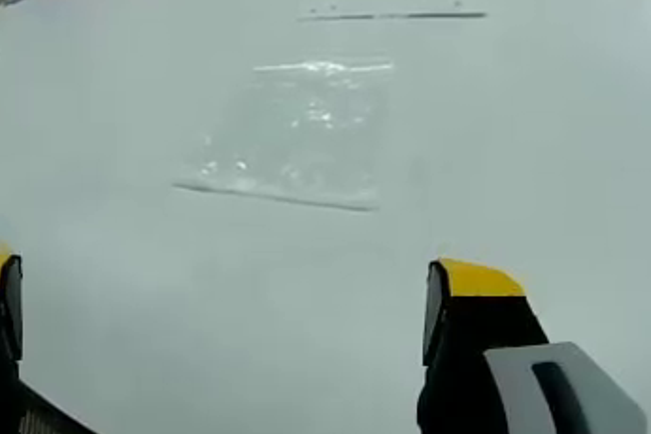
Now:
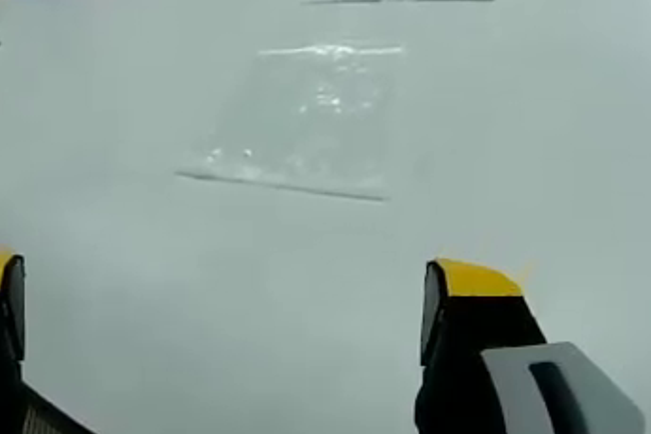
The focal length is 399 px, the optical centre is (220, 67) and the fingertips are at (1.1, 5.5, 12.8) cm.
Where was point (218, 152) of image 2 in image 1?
[213, 165]
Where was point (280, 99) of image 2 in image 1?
[273, 113]
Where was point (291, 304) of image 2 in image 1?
[287, 311]
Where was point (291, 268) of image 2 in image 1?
[286, 276]
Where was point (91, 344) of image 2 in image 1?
[88, 349]
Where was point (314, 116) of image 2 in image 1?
[306, 130]
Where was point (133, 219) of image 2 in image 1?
[129, 229]
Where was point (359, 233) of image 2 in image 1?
[353, 242]
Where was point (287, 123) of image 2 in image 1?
[280, 137]
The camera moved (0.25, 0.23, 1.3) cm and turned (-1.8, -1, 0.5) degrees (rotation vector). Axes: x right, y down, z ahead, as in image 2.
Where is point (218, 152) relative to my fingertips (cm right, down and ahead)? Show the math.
Match in image 1: (213, 165)
Lens distortion: small
With the camera's turn undone = (213, 165) rotated by (1.8, 1, -0.5) degrees = (221, 152)
Shift in x = 221 − 218 = 3 px, too small to triangulate
Estimated depth ≈ 34.3 cm
Right of the camera = (x − centre x) × depth ÷ focal length = (218 − 220) × 34.3 ÷ 399 = -0.2 cm
Down from the camera = (y − centre y) × depth ÷ focal length = (152 − 67) × 34.3 ÷ 399 = 7.3 cm
From the fingertips = (right, down, depth) − fingertips = (-0.2, 7.3, 34.3) − (1.1, 5.5, 12.8) = (-1.3, 1.8, 21.5) cm
Would the fingertips close on that exact spot? no
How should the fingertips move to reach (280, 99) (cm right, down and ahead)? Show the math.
Match in image 1: (273, 113)
Lens distortion: small
With the camera's turn undone = (273, 113) rotated by (1.8, 1, -0.5) degrees = (280, 100)
Shift in y = 100 − 99 = 1 px, too small to triangulate
Estimated depth ≈ 39.2 cm
Right of the camera = (x − centre x) × depth ÷ focal length = (280 − 220) × 39.2 ÷ 399 = 5.9 cm
Down from the camera = (y − centre y) × depth ÷ focal length = (99 − 67) × 39.2 ÷ 399 = 3.1 cm
From the fingertips = (right, down, depth) − fingertips = (5.9, 3.1, 39.2) − (1.1, 5.5, 12.8) = (4.8, -2.4, 26.4) cm
Would the fingertips close on that exact spot? no
